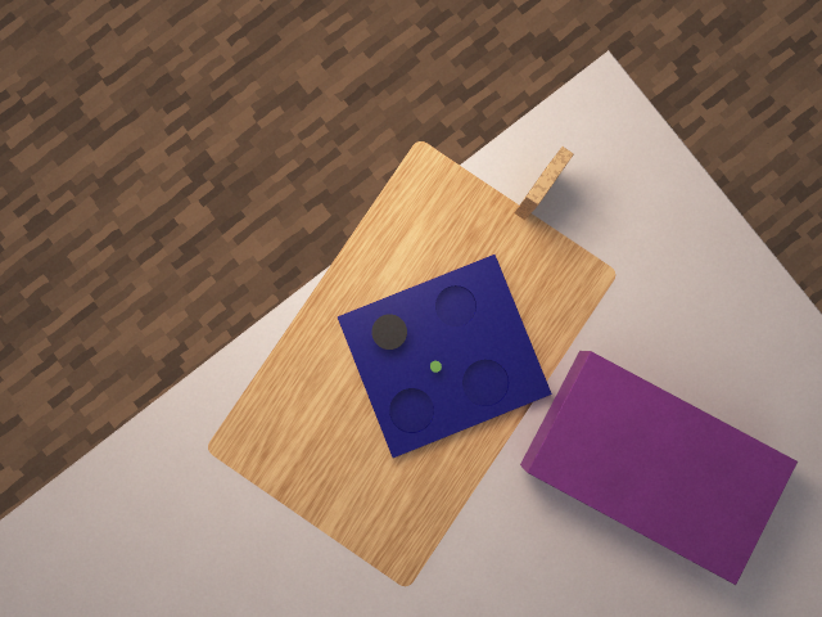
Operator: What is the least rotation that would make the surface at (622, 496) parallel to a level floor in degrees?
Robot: 0
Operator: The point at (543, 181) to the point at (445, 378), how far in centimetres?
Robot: 24.0
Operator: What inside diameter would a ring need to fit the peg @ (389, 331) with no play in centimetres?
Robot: 3.9
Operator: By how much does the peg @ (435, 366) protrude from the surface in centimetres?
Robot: 1.2
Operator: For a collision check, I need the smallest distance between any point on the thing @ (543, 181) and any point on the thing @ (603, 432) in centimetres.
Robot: 16.2
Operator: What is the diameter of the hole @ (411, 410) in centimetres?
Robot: 5.0
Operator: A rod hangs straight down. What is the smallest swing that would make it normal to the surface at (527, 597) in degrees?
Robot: 0
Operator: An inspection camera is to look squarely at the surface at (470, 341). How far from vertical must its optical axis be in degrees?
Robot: 0
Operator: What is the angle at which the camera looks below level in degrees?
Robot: 87
